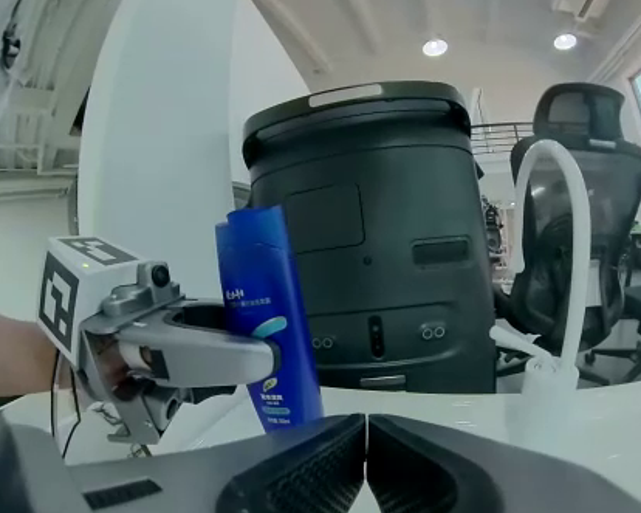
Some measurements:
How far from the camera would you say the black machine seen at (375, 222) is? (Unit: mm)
Around 438 mm.
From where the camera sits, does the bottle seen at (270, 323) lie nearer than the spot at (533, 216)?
Yes.
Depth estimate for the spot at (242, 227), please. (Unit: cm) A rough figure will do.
Around 14 cm.
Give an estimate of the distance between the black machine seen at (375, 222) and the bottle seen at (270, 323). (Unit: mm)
Around 344 mm.
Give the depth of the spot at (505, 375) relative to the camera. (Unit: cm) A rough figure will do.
Around 74 cm.
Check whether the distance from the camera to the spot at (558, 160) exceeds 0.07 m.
Yes.
